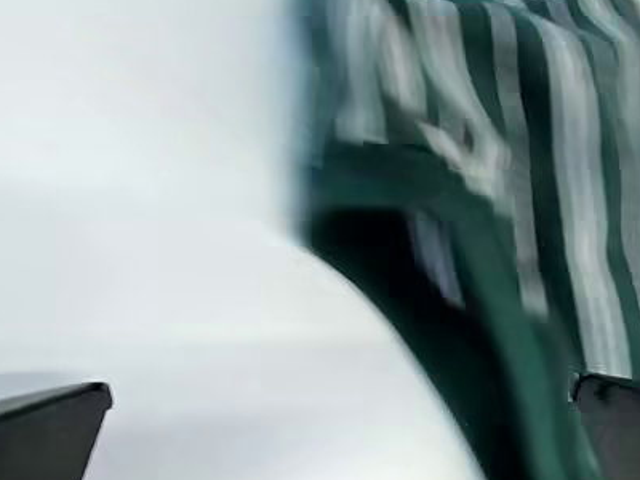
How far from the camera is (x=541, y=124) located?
0.704 feet

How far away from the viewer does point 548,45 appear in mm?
222

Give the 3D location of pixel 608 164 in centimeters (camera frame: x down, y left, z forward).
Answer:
(-3.5, -13.3, 22.5)

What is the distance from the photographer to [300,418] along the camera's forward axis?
0.131 meters

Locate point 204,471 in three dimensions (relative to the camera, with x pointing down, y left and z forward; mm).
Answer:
(58, 29, 116)

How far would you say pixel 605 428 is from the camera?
0.080 m

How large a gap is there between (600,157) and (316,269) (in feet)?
0.508

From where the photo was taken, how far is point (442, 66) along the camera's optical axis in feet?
0.660

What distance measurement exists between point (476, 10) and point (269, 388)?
0.179 metres

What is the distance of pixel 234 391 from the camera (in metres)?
0.127

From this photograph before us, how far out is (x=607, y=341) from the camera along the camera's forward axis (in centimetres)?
19.3

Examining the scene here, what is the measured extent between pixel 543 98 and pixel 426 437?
15.5 centimetres

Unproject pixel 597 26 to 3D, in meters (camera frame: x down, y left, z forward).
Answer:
(-0.106, -0.140, 0.258)

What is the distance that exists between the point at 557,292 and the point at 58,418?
0.179 m

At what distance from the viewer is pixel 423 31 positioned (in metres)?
0.204

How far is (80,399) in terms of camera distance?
3.32 inches
